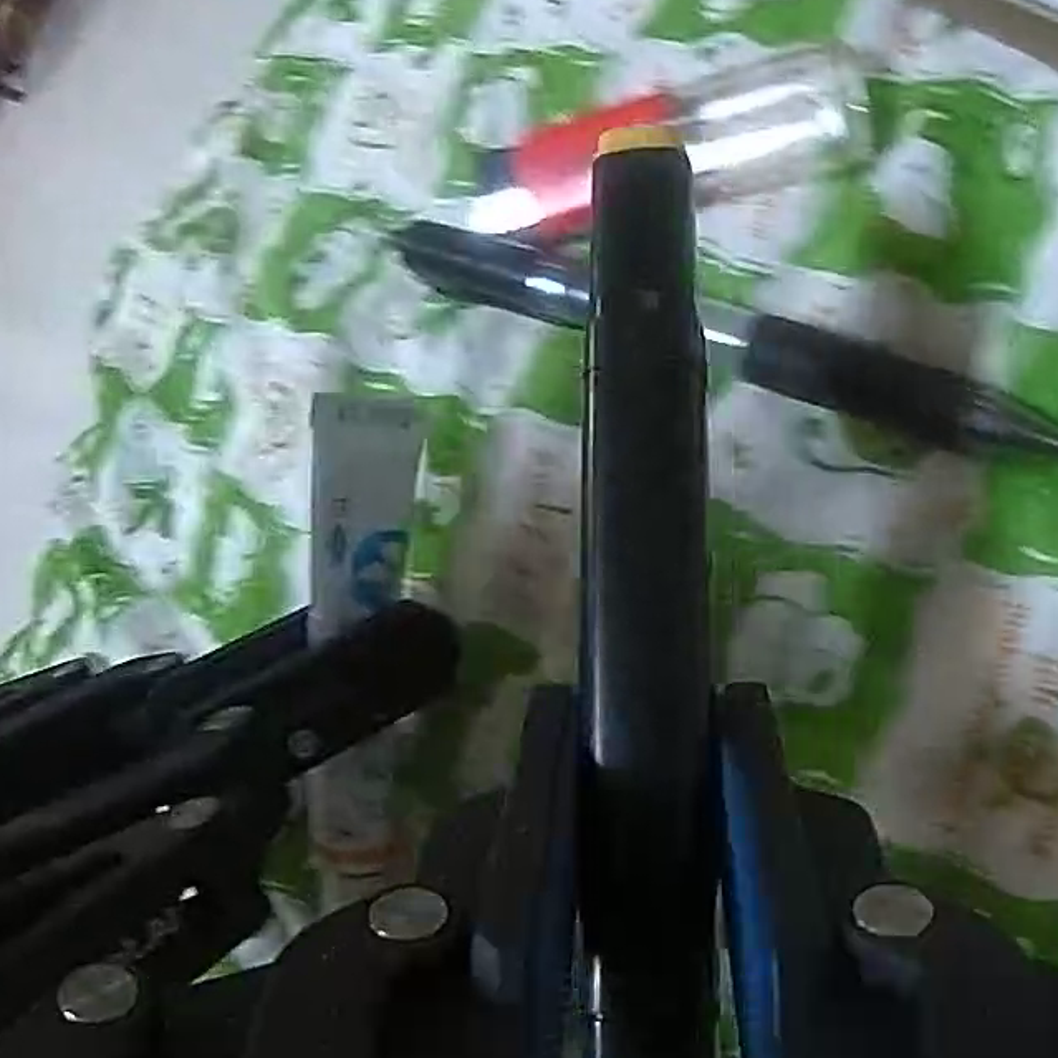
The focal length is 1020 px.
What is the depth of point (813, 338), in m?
0.157
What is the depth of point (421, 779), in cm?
18.3
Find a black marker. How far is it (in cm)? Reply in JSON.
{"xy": [646, 494], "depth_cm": 11.6}
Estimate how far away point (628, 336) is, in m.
0.122
